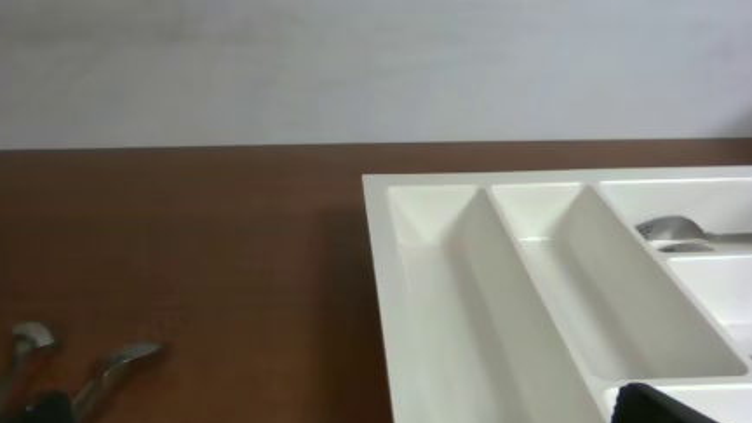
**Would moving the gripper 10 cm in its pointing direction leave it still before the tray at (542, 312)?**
yes

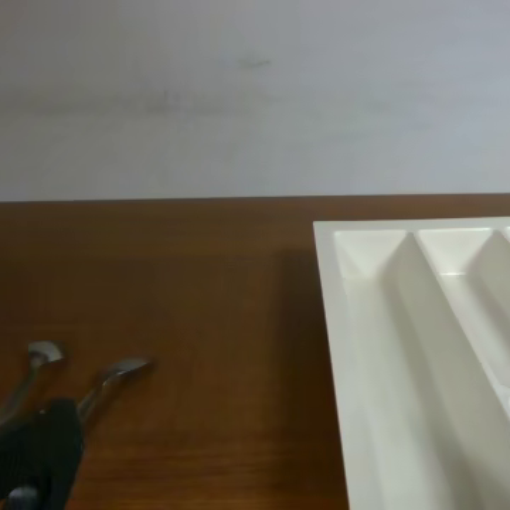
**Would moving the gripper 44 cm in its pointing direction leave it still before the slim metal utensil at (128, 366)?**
no

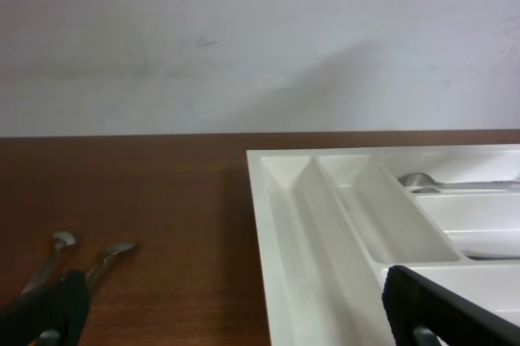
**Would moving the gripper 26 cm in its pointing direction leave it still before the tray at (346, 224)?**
no

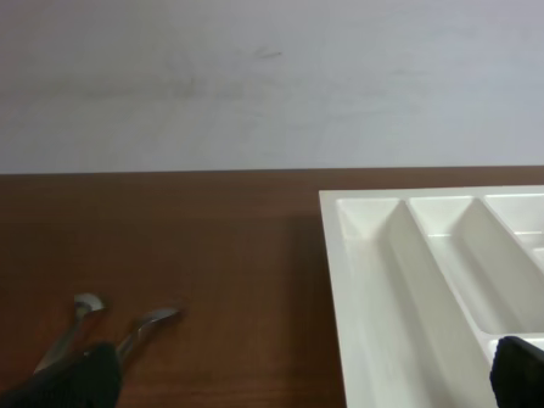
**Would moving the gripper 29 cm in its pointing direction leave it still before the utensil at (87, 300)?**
no

